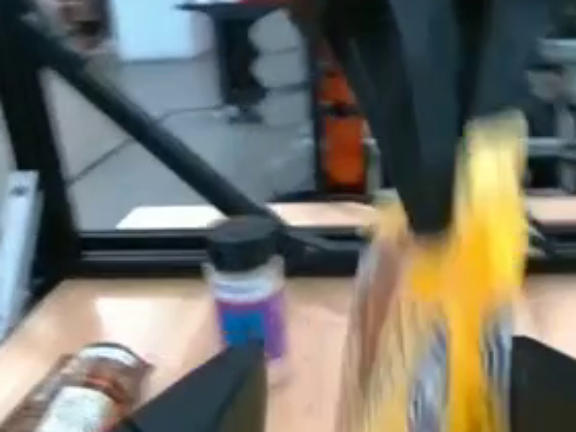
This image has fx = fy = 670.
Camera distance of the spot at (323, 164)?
2730 millimetres.

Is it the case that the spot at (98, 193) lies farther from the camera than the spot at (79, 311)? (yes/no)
yes

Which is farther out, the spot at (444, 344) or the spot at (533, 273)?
Farther: the spot at (533, 273)

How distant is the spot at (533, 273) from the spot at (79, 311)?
Around 394 millimetres.

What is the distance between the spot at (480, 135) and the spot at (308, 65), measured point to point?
Looks like 2544 millimetres.

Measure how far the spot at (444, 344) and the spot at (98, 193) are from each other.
My estimate is 3462 millimetres.

